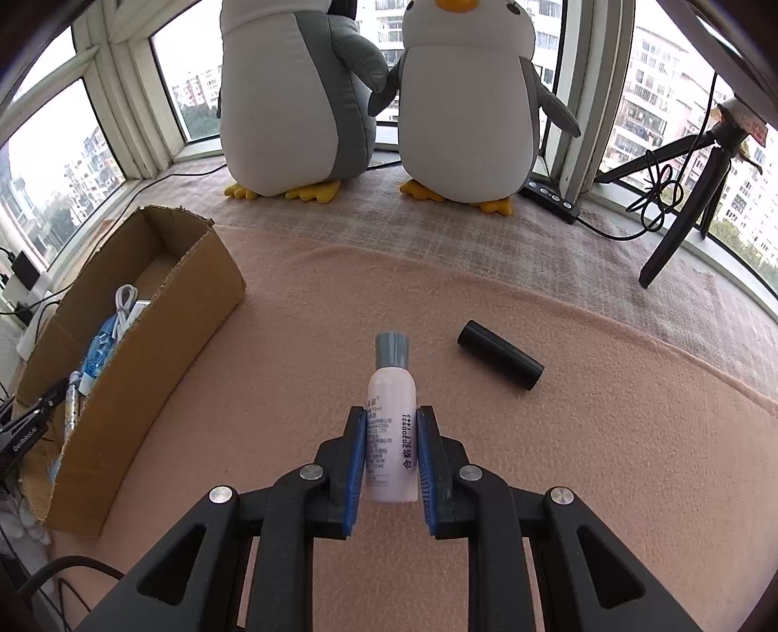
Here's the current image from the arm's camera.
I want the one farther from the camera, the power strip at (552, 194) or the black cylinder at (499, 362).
the power strip

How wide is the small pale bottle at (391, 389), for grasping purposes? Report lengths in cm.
1.8 centimetres

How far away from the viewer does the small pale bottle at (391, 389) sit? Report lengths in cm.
11.3 centimetres

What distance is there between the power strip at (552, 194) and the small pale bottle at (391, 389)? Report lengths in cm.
26.9 centimetres

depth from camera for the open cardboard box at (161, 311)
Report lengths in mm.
136 millimetres

